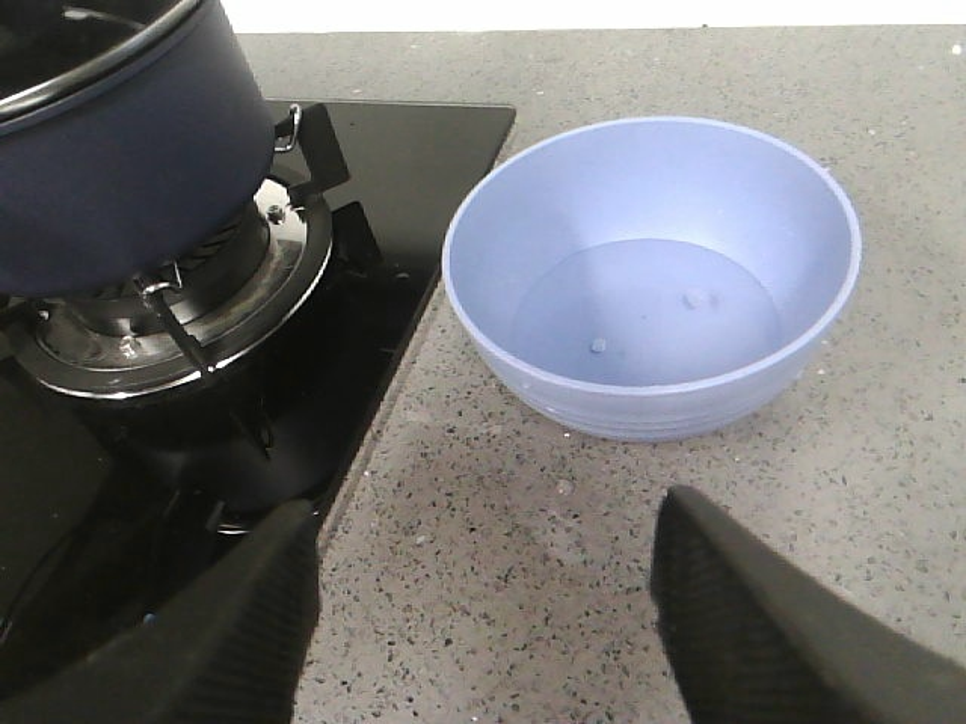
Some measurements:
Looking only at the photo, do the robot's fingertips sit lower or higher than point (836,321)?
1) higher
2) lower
2
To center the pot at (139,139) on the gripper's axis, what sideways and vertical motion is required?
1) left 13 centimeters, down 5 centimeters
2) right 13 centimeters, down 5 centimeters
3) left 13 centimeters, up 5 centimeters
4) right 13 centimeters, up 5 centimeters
3
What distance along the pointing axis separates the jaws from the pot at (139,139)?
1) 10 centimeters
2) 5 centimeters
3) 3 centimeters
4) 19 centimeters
4
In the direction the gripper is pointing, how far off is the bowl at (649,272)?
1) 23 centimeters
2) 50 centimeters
1
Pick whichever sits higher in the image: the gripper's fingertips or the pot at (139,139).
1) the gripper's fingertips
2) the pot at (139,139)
2
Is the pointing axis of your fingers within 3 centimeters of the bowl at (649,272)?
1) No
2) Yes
1
